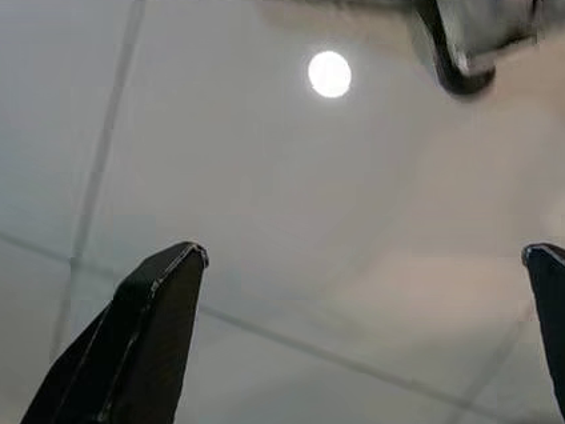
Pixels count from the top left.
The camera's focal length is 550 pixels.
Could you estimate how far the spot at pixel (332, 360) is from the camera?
31.9 inches
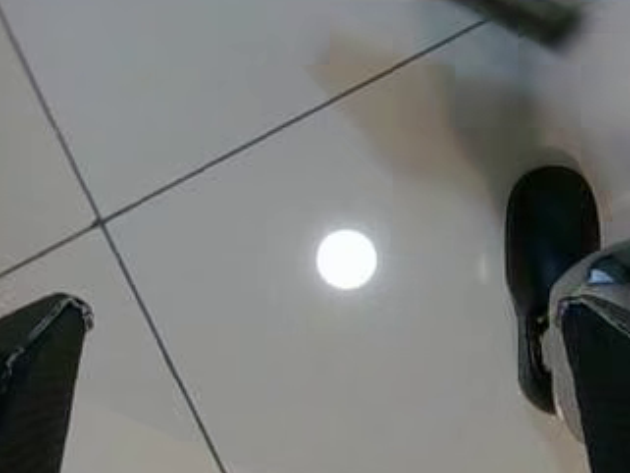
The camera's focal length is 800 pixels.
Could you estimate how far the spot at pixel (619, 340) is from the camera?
3.9 inches
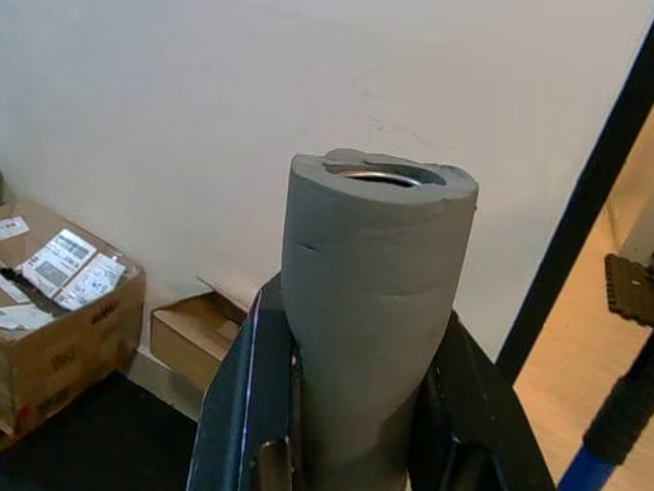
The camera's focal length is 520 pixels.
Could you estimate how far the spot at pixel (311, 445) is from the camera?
3.0 inches
